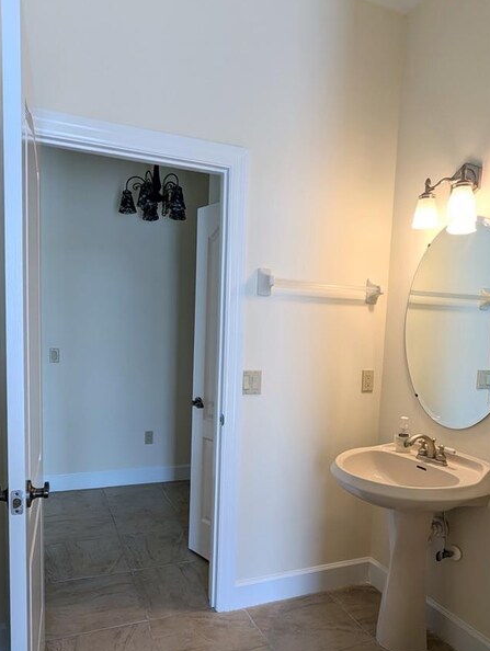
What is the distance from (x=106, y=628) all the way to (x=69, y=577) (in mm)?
521

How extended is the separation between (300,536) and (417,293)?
1.33 m

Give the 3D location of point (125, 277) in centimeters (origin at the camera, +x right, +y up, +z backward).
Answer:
(-95, 37, -384)

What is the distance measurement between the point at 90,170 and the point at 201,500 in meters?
2.56

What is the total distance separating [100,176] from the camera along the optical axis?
373 cm

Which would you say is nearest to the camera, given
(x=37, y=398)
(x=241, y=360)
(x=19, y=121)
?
(x=19, y=121)

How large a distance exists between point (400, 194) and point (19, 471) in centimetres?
215

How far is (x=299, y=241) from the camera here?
2290 millimetres

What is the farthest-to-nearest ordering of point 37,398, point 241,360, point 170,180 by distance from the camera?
point 170,180
point 241,360
point 37,398

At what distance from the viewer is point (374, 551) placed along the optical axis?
250 cm

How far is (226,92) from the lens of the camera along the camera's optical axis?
2121 mm

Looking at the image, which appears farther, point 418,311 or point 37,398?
point 418,311

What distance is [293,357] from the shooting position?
2.29 meters

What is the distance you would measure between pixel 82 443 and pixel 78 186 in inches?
77.3

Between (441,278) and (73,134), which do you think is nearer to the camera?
(73,134)

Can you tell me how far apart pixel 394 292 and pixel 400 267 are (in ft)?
0.40

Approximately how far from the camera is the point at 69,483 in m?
3.63

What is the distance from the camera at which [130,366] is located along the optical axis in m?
3.87

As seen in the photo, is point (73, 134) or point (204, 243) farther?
point (204, 243)

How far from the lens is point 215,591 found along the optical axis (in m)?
2.16

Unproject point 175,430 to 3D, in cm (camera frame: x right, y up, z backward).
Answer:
(-60, -91, -404)

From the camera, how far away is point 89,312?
3.71 m

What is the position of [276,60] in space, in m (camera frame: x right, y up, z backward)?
(0.13, 1.14, -2.22)
